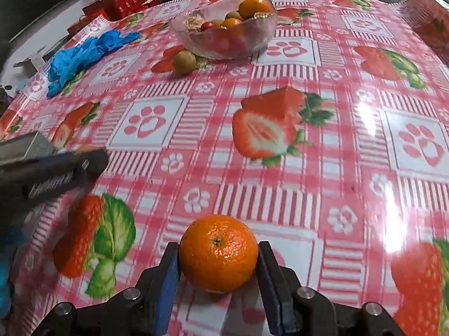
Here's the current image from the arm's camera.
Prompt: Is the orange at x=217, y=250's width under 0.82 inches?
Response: nope

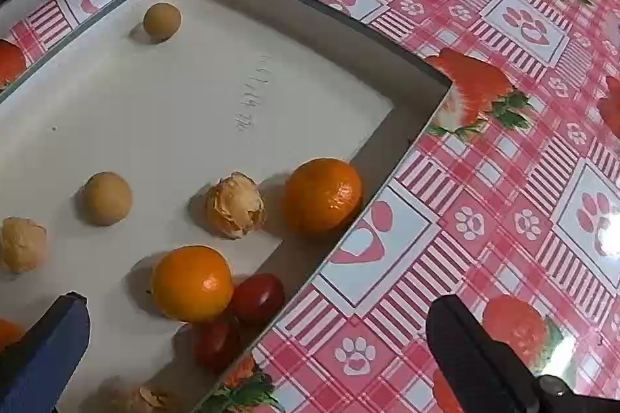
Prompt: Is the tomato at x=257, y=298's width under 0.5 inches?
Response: nope

